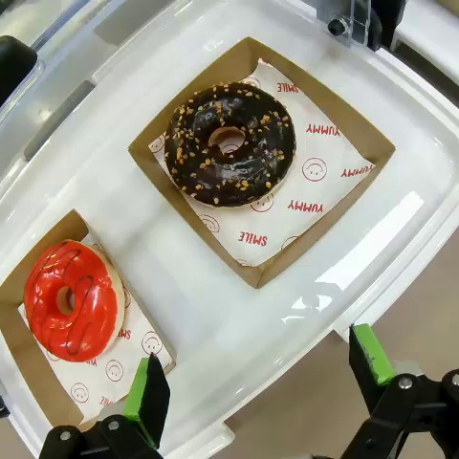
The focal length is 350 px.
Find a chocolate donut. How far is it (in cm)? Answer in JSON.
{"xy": [233, 179], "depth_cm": 22.1}
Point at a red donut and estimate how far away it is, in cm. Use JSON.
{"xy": [70, 270], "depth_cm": 24.3}
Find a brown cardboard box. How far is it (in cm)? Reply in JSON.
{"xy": [237, 62], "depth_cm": 24.5}
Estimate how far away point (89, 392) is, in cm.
25.8
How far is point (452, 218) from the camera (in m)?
0.20
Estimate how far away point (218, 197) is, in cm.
22.5
